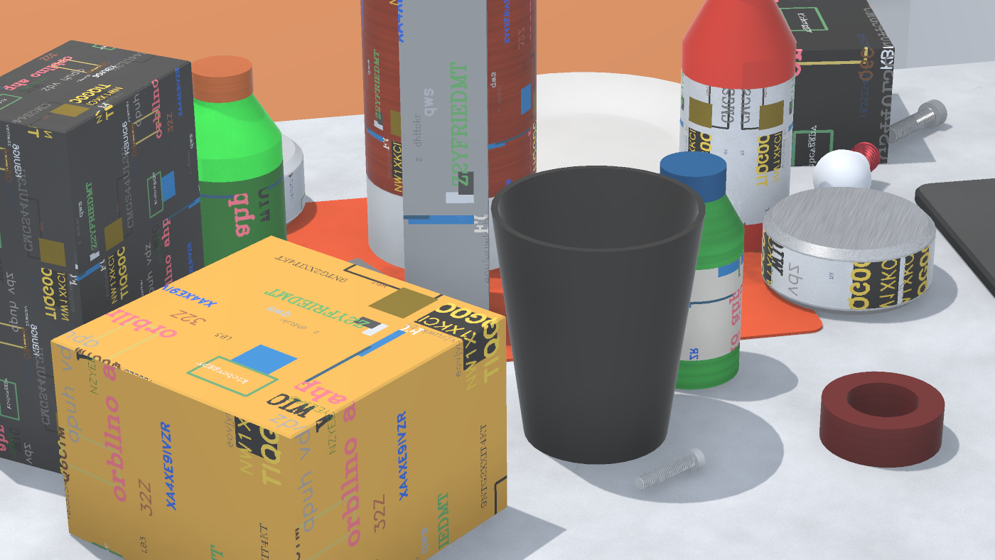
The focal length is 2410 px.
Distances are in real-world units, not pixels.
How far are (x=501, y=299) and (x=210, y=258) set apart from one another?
145 mm

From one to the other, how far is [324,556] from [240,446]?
2.17 inches

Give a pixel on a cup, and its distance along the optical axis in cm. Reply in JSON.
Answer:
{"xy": [597, 304], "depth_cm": 100.5}

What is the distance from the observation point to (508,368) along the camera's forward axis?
1.13 metres

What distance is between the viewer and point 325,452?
2.976ft

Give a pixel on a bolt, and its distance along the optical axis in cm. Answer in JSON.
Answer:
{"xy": [919, 120], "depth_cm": 138.4}

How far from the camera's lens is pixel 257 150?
1.15 metres

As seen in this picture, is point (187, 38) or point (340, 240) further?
point (187, 38)

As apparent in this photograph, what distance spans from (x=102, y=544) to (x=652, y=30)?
913mm

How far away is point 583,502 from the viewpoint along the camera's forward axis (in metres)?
1.02

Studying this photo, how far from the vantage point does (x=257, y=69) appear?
1.75 metres

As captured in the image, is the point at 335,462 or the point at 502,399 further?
the point at 502,399

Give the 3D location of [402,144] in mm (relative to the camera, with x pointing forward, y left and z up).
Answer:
(1125, 44, 63)

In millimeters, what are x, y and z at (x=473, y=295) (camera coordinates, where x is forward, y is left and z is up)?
(1158, 11, -7)

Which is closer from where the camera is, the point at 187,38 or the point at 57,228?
the point at 57,228

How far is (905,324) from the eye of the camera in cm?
117.1

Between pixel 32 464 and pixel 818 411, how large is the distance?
35.1 cm

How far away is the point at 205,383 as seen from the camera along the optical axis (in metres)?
0.93

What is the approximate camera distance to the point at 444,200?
1.14 m
